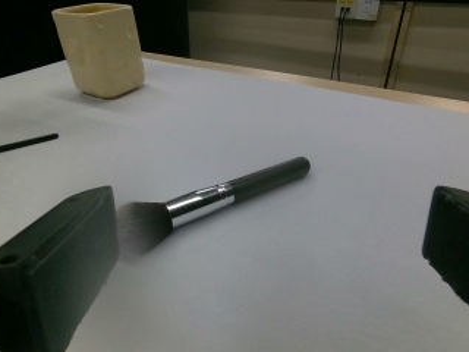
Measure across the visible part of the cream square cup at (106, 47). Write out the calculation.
Actual size ≈ 9.8 cm
Endpoints: (65, 57), (138, 41)
Size in the image = √((138 − 65)² + (57 − 41)²) = 75 px
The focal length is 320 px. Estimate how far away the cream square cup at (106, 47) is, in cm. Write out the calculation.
Distance from the camera = focal length × actual size ÷ size in the image = 320 × 9.8 ÷ 75 = 41.8 cm
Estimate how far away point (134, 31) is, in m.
0.425
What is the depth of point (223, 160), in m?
0.304
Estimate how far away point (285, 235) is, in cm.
22.3
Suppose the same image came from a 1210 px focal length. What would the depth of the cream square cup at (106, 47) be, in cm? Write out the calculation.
Distance from the camera = focal length × actual size ÷ size in the image = 1210 × 9.8 ÷ 75 = 158.1 cm
